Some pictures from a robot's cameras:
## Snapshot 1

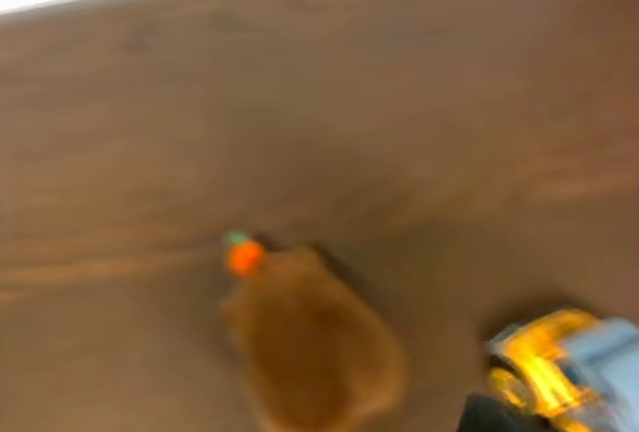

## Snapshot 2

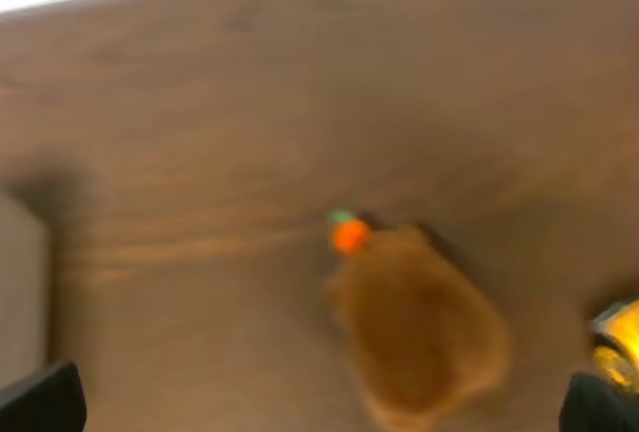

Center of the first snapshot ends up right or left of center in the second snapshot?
Right
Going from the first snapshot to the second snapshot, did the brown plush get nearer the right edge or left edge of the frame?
Right edge
